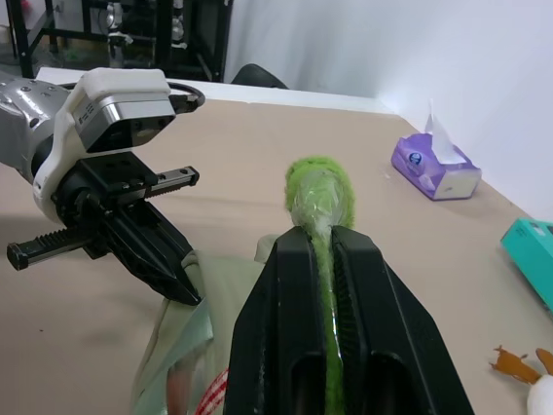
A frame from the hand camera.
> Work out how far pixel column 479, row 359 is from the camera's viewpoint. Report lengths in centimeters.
35.6 cm
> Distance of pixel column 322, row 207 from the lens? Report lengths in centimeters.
9.3 cm
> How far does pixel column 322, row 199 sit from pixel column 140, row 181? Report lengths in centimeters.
17.1 cm
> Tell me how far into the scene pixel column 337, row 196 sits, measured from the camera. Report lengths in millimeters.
97 mm
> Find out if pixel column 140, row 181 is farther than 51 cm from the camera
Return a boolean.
False
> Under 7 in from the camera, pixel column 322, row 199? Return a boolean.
True
